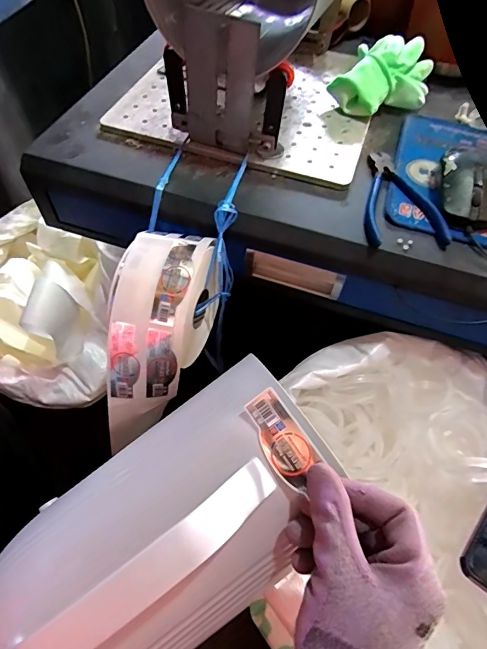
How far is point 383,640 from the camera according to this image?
207 mm

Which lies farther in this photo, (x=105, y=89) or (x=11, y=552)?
(x=105, y=89)

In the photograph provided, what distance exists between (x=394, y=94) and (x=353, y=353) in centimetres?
32.4

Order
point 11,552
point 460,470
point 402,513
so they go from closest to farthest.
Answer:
point 402,513 < point 11,552 < point 460,470

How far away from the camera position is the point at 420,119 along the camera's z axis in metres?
0.503

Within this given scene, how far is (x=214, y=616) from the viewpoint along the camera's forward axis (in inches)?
11.22

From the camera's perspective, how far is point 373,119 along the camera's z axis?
50.3 cm

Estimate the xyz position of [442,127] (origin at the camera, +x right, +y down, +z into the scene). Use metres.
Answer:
(0.245, -0.243, 0.498)

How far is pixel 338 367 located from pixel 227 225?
195mm

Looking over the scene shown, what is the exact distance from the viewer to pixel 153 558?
22.6 centimetres

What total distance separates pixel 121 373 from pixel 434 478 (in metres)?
0.332

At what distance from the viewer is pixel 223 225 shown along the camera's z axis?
0.408 meters

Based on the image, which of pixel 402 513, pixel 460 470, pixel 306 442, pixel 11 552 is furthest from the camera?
pixel 460 470

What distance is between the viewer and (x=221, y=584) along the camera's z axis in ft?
0.903

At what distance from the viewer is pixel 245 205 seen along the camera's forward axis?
41.2 cm

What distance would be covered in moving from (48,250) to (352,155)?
0.506 meters

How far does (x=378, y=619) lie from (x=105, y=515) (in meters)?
0.192

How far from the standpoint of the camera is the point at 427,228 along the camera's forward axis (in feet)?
1.314

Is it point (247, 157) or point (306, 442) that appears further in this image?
point (247, 157)

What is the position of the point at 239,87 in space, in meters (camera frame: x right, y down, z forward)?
(-0.004, -0.229, 0.390)

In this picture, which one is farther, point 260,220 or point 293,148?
point 293,148

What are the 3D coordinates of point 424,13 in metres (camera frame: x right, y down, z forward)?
(0.248, -0.426, 0.553)

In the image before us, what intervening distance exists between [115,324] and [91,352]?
0.271 meters
